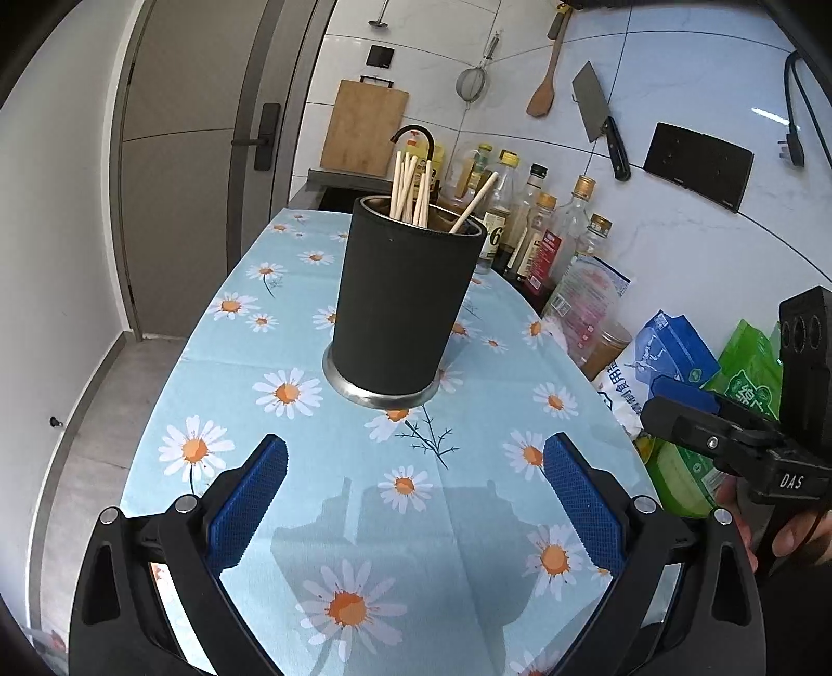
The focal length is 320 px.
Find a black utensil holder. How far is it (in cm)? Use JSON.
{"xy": [402, 301], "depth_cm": 22.8}
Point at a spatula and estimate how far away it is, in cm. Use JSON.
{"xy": [543, 88], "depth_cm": 52.6}
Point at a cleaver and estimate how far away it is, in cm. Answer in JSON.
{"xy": [598, 117], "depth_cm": 38.8}
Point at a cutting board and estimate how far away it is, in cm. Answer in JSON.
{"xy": [364, 128], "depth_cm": 96.5}
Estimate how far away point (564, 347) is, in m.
0.392
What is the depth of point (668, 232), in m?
0.313
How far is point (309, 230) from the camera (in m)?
0.593
